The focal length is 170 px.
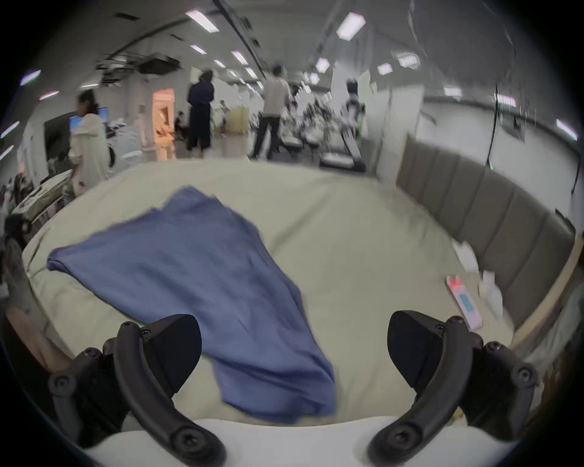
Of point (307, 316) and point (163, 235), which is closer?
point (307, 316)

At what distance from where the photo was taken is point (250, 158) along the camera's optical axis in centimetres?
302.9

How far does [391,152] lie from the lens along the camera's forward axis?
2518 mm

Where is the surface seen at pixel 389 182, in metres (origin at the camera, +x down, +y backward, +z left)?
(-0.889, -2.636, -1.704)

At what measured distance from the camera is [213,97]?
1.851 m

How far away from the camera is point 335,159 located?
93.40 inches

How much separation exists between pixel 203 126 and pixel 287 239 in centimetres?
264.9

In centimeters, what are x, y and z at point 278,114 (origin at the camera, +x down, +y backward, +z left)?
(-201.8, -249.8, 22.1)

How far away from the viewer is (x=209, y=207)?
45.4cm

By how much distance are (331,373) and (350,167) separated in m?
2.596

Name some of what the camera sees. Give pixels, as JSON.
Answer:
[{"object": "flat card", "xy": [464, 301]}, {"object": "padded headboard", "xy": [489, 221]}]

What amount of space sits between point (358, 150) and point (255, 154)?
1.837 m

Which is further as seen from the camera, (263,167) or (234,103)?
(234,103)

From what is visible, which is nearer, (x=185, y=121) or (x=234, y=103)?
(x=185, y=121)

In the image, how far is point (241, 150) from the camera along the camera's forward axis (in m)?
3.708

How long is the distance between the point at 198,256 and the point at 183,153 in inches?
172.52

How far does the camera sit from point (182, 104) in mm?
4651

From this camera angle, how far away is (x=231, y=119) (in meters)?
6.042
